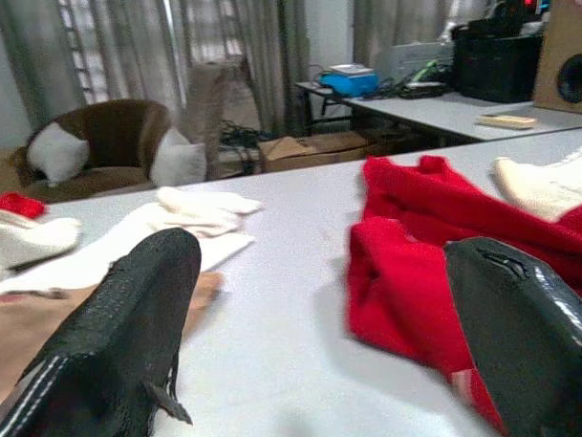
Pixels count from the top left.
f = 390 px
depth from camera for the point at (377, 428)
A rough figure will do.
24 cm
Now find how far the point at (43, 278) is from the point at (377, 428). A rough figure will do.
31 cm
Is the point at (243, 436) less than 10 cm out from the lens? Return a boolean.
false
